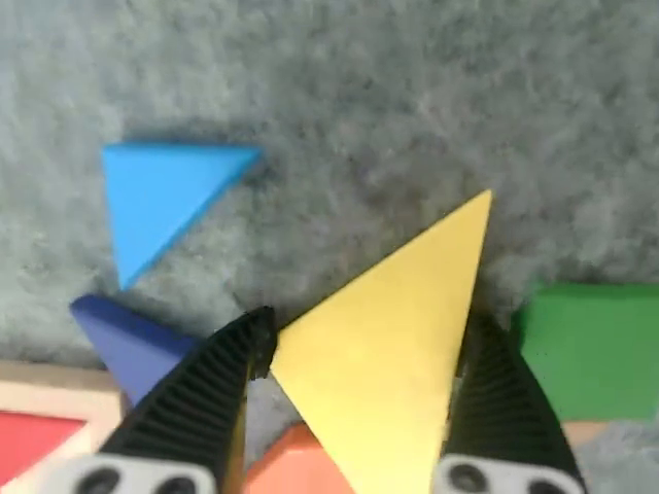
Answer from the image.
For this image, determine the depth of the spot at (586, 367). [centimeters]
About 11.1 centimeters from the camera.

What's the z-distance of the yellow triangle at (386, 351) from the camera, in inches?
Roughly 4.4 inches.

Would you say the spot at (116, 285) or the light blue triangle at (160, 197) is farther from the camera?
Farther: the spot at (116, 285)

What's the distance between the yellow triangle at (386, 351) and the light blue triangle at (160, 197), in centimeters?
I get 6.3 centimeters.

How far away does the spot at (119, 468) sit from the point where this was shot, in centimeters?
That's 7.2 centimeters.

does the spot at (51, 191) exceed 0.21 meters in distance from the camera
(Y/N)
N.

